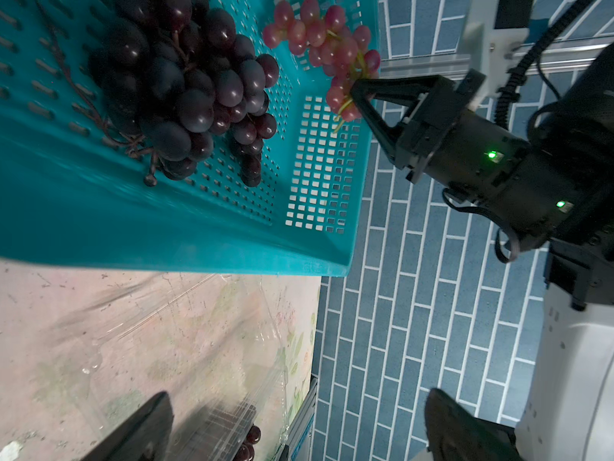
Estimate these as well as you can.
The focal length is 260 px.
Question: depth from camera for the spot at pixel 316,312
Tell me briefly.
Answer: Close to 612 mm.

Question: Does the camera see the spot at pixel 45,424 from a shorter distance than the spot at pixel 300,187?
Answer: Yep

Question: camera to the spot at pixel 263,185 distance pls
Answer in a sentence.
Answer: It's roughly 307 mm from the lens.

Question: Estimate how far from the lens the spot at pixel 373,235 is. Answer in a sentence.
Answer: That's 641 mm.

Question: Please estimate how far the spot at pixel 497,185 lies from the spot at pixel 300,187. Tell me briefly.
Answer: About 221 mm apart.

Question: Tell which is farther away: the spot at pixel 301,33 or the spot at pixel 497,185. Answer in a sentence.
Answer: The spot at pixel 301,33 is deeper.

